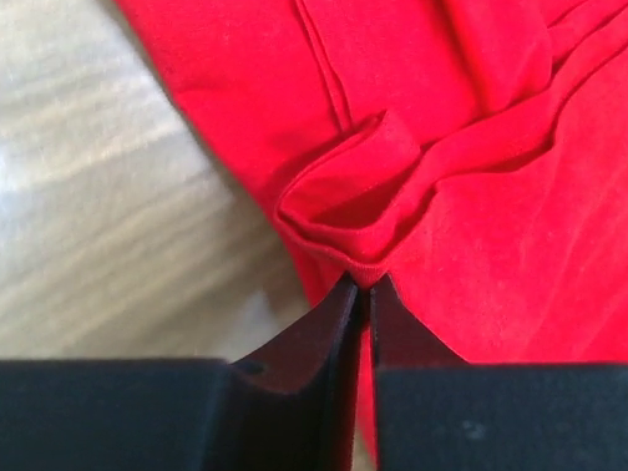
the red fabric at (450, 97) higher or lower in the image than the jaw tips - Higher.
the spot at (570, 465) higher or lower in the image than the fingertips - Lower.
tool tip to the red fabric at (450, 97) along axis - 0.077 m.
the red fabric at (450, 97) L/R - Right.
